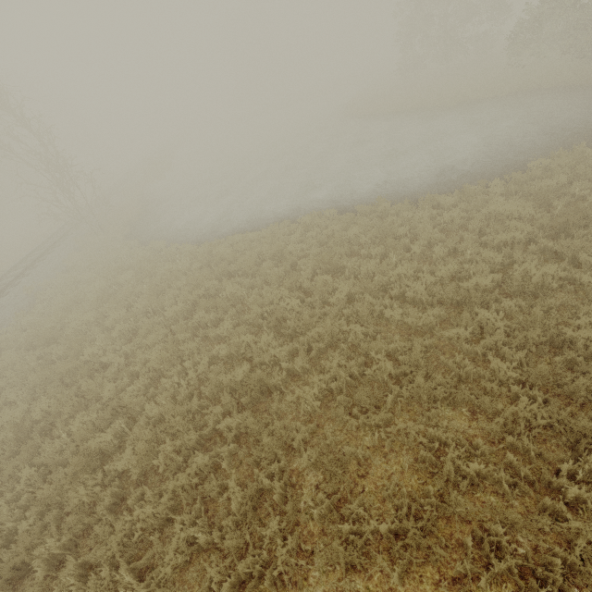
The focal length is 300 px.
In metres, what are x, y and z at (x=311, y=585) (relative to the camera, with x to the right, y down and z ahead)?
(0.20, 3.79, 3.88)

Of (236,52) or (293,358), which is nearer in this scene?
(293,358)

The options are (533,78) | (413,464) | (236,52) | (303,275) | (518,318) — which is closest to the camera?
(413,464)

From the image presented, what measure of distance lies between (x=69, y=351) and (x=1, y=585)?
5743mm

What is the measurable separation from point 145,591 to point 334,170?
60.2 feet

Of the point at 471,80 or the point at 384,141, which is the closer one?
the point at 384,141

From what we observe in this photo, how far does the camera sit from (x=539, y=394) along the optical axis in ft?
15.1

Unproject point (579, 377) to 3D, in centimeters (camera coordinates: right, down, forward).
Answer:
(427, 123, 445)

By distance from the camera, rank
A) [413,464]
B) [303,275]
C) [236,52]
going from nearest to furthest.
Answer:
[413,464] < [303,275] < [236,52]

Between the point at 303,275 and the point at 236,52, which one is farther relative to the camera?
the point at 236,52

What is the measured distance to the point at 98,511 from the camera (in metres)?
5.13

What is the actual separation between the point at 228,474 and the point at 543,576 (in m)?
4.46

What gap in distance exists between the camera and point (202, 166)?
32844mm

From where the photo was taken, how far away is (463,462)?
4434 mm

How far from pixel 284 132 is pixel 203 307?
31682 mm

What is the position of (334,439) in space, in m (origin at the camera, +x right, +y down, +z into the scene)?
(0.67, 2.52, 5.18)

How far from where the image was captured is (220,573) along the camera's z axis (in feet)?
14.0

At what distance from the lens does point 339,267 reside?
9.08 m

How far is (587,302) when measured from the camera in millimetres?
5535

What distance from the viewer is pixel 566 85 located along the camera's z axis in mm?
16906

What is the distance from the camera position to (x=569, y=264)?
6.73m
